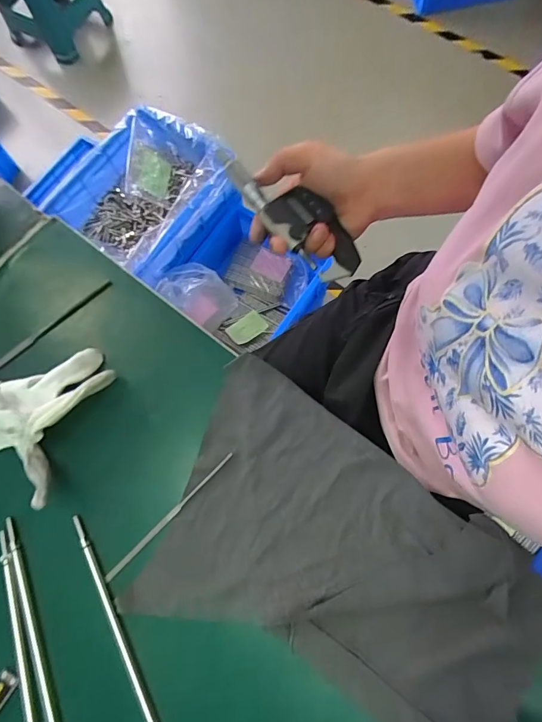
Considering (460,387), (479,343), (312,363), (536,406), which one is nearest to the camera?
(536,406)

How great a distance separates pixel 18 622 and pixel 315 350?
408 millimetres

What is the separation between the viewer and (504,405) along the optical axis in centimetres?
21.8

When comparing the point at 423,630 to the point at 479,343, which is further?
the point at 423,630

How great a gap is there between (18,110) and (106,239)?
0.72m

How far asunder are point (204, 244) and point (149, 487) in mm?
764

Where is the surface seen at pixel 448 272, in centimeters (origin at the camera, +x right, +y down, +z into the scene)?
(11.7, -5.6, 25.8)

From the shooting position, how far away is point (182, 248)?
984 mm

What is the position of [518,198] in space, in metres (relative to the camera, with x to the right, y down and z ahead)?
(0.132, -0.085, 0.210)

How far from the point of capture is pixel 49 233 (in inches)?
16.31

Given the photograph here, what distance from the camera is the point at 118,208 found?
1.00 metres

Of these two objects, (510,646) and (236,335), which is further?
(236,335)

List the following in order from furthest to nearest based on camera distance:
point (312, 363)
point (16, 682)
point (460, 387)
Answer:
1. point (312, 363)
2. point (16, 682)
3. point (460, 387)

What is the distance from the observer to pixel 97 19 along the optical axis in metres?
1.31

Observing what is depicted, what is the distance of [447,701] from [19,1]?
166.2 centimetres

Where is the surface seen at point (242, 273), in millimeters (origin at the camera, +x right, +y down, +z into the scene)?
(-67, -216, 1051)

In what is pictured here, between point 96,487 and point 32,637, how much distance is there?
11.8 centimetres

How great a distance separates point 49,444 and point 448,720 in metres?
0.38

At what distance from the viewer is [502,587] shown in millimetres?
278

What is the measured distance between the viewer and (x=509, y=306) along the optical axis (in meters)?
0.22

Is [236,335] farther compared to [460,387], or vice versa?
[236,335]

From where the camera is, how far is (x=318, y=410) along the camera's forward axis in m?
0.34

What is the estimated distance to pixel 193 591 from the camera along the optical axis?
303 mm
